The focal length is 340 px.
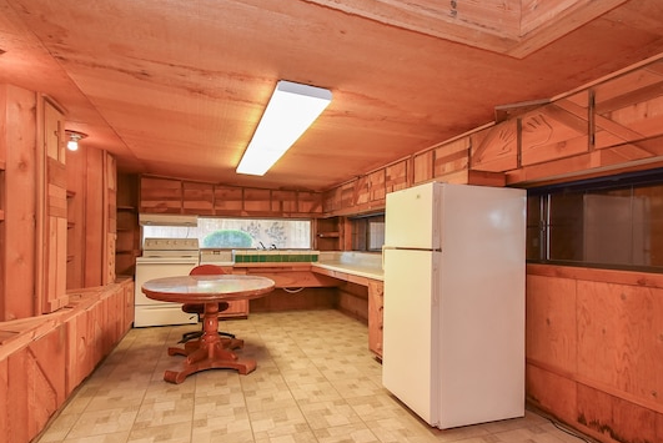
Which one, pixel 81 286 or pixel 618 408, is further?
pixel 81 286

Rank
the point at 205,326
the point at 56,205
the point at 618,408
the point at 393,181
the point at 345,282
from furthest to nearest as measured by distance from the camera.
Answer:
the point at 345,282, the point at 393,181, the point at 205,326, the point at 56,205, the point at 618,408

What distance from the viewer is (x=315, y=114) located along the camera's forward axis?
2.40 metres

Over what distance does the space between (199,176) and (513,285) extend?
4.46 meters

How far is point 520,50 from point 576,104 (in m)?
0.70

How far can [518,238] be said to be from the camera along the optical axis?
246 centimetres

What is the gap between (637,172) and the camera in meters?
2.03

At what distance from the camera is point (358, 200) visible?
4.89 meters

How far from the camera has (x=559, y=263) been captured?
253 centimetres

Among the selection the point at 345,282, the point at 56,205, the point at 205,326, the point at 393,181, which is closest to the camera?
the point at 56,205

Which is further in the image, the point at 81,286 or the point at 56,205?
the point at 81,286

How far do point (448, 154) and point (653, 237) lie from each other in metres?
1.56

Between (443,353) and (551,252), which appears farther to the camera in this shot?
(551,252)

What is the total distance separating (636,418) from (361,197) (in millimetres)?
3503

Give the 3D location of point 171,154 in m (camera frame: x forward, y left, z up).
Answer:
(3.86, 1.81, 0.76)

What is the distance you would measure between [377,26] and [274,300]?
493 cm

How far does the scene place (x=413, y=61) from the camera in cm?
184

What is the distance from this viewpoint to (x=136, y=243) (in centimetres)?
520

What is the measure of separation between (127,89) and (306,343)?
3.14 metres

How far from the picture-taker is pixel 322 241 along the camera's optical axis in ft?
21.1

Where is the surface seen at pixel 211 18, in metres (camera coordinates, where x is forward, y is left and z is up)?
(1.48, 0.51, 0.87)

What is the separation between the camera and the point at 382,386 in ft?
9.41

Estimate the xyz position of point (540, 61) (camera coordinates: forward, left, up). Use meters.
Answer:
(1.83, -1.09, 0.83)
